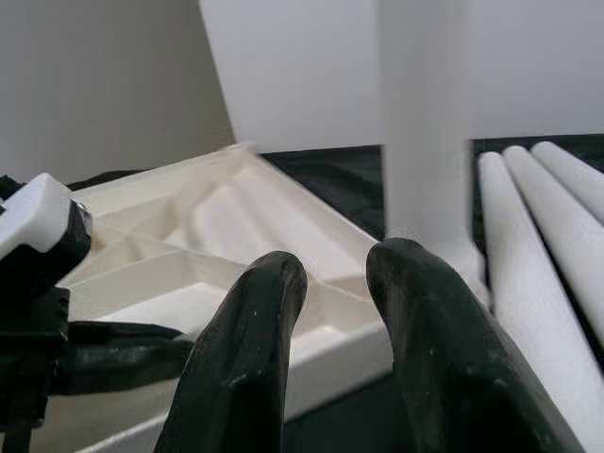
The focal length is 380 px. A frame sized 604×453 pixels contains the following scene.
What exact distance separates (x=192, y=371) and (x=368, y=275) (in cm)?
5.6

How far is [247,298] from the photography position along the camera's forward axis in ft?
0.231

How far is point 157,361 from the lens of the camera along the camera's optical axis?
192 mm

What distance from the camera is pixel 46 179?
0.484 ft

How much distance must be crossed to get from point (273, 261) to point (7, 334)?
122mm

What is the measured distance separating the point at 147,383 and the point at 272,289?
15.2 centimetres

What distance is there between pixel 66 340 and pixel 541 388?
0.170m

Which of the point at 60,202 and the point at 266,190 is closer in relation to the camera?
the point at 60,202

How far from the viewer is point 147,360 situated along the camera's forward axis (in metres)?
0.189

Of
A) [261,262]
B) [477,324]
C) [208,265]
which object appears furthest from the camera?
[208,265]

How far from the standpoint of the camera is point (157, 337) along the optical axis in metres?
0.201

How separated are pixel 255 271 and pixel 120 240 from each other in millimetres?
315

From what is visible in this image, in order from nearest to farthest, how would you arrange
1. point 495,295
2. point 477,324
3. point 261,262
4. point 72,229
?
point 477,324 → point 261,262 → point 72,229 → point 495,295

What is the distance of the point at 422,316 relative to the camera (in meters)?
0.066

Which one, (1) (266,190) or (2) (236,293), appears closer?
(2) (236,293)

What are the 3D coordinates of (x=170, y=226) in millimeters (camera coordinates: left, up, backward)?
(139, -5, -403)

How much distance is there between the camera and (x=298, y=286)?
0.087 m

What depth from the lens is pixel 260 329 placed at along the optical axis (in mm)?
64

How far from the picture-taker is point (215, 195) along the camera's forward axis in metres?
0.462

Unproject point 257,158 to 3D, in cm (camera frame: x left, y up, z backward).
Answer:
(6.1, 8.8, -52.3)

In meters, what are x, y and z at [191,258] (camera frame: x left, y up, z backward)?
(0.088, -0.029, -0.304)

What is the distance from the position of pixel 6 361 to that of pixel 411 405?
15.7 cm

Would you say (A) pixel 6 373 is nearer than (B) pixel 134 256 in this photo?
Yes
